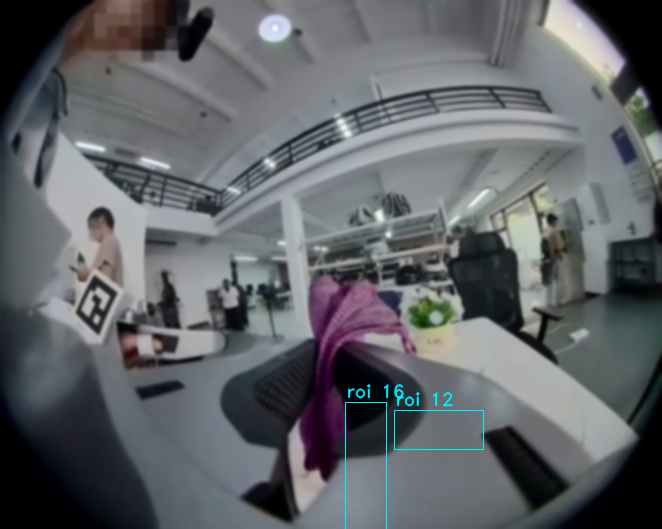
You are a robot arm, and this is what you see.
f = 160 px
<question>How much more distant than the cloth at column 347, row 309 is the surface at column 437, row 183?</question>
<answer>8.4 ft</answer>
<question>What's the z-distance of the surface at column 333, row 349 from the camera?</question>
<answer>0.3 ft</answer>
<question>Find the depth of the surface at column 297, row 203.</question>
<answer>8.1 ft</answer>
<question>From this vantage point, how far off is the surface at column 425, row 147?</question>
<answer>4.8 ft</answer>
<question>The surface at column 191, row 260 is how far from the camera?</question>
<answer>11.6 ft</answer>
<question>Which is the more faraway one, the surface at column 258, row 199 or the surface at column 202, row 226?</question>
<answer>The surface at column 202, row 226</answer>
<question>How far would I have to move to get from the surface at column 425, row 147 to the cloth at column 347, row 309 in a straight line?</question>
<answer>7.5 ft</answer>
